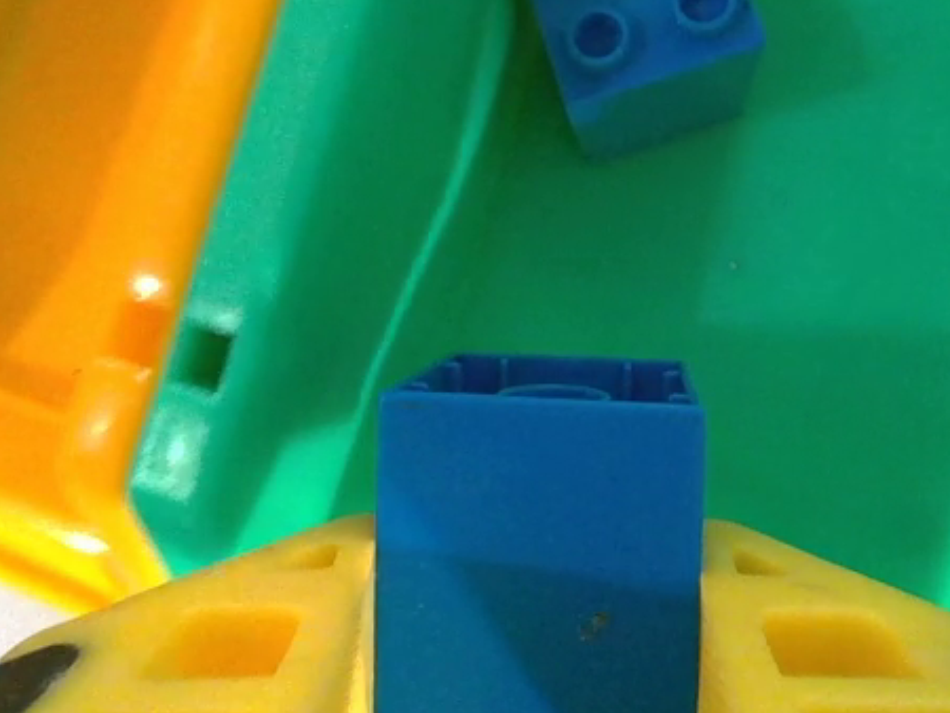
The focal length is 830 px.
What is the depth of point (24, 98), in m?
0.187
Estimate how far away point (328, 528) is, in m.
0.087
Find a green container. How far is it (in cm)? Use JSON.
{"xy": [921, 277], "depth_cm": 15.1}
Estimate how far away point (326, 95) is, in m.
0.092
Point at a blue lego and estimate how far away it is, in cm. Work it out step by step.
Position in the image: (541, 513)
Endpoints: (378, 549), (701, 555)
Apparent size = sqrt((701 - 378)**2 + (555 - 549)**2) = 323 px
True size ~ 3.0 cm
Depth = focal length * true size / apparent size = 830 * 3.0 / 323 = 7.7 cm
